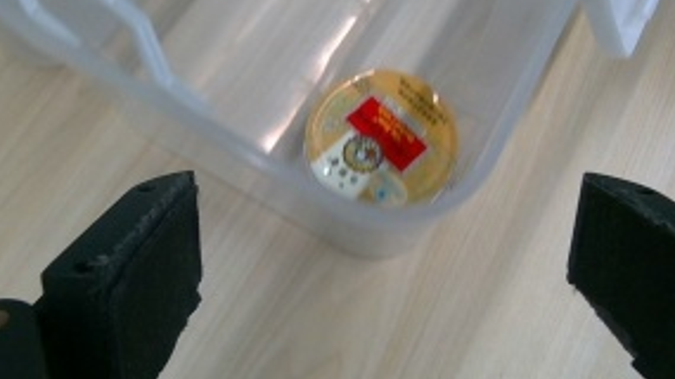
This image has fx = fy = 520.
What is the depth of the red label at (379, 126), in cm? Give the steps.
Real size: about 3.7 cm
Endpoints: (359, 107), (416, 160)
Size in the image = sqrt((416 - 359)^2 + (160 - 107)^2) = 78 px
Distance = focal length * real size / size in the image = 520 * 3.7 / 78 = 24.7 cm
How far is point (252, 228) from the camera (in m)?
0.25
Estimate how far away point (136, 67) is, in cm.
27.7
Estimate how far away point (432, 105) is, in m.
0.24
